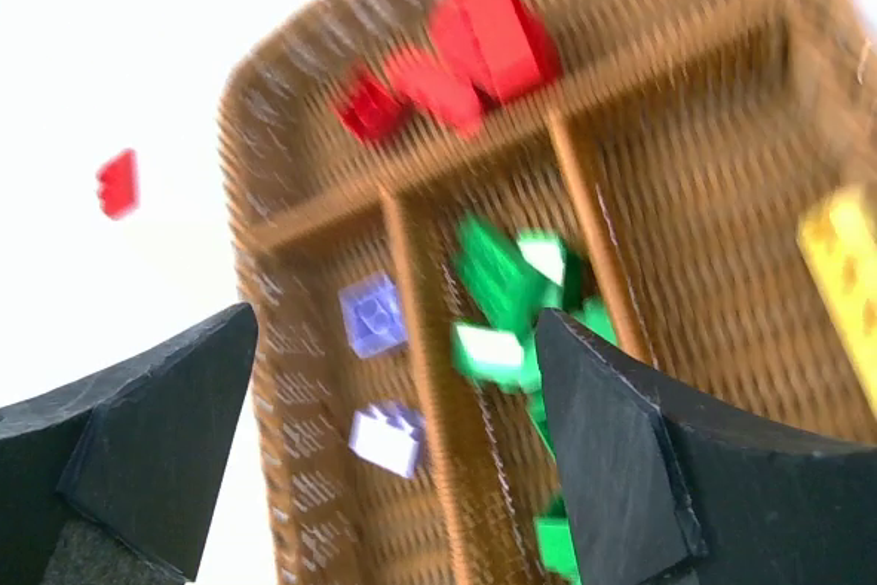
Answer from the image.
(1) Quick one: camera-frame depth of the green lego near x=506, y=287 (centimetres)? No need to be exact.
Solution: Depth: 25 cm.
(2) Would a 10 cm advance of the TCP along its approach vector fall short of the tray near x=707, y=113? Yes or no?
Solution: yes
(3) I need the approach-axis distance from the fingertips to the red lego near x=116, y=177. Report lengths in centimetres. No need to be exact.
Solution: It's 28 cm.
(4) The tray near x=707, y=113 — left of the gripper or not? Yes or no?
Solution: no
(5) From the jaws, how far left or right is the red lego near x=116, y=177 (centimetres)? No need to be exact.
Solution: For the red lego near x=116, y=177: 25 cm to the left.
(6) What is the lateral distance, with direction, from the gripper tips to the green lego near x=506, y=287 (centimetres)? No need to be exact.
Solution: 4 cm to the right, more or less.
